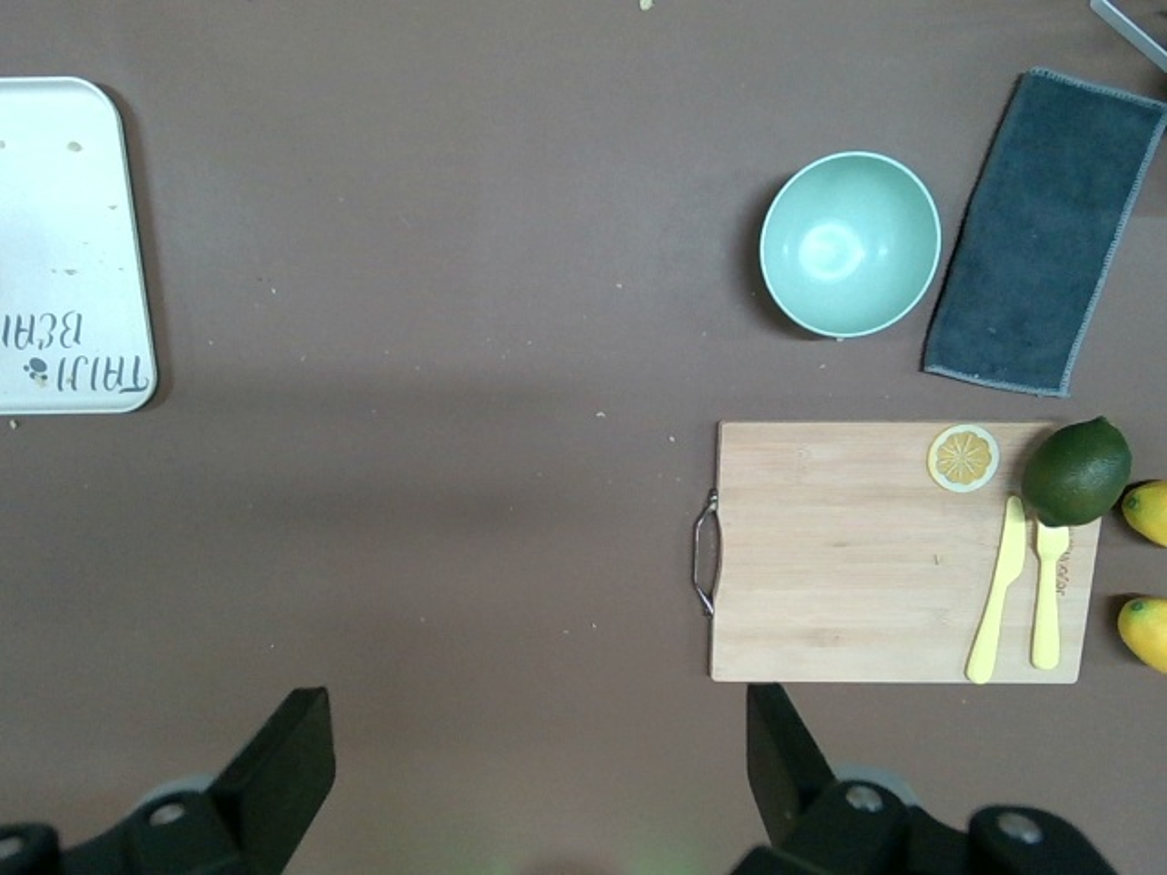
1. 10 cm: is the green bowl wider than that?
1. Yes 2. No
1
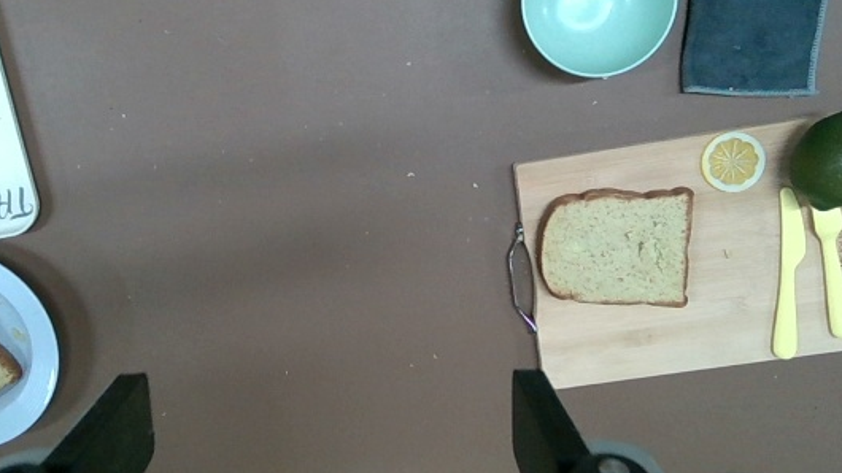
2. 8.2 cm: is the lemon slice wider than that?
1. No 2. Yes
1
